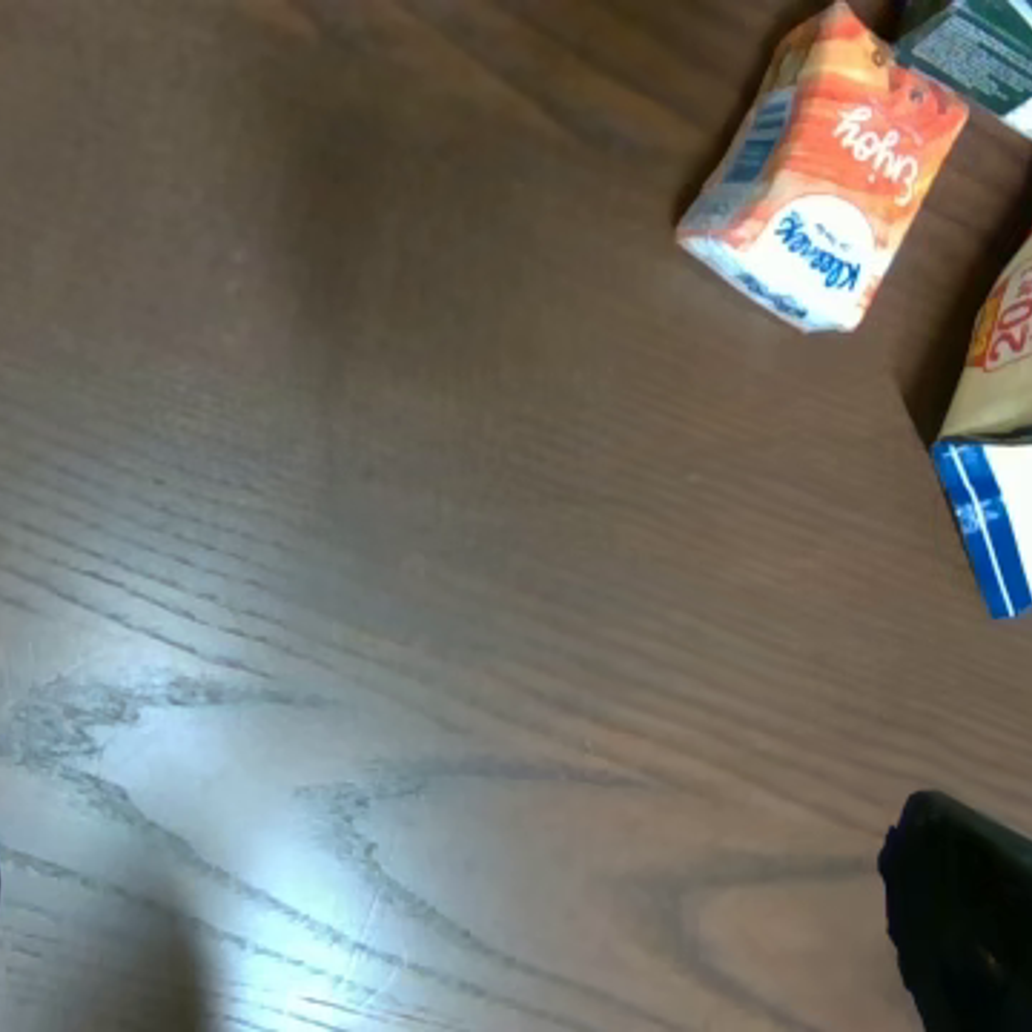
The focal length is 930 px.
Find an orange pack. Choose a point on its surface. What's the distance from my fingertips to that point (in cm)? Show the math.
Where the fingertips would meet: at (420, 848), depth ~ 9.5 cm
Orange pack: at (798, 219), depth ~ 24.6 cm
Ahead = object depth - fingertip depth = 24.6 - 9.5 = 15.1 cm
Right of the fingertips ~ 9.9 cm
Down from the fingertips ~ -11.3 cm
Straight-line distance = sqrt(ahead**2 + right**2 + down**2) = sqrt(15.1**2 + 9.9**2 + (-11.3)**2) = 21.3 cm
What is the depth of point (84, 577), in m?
0.267
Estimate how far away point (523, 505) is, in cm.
28.3
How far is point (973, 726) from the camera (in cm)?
31.8
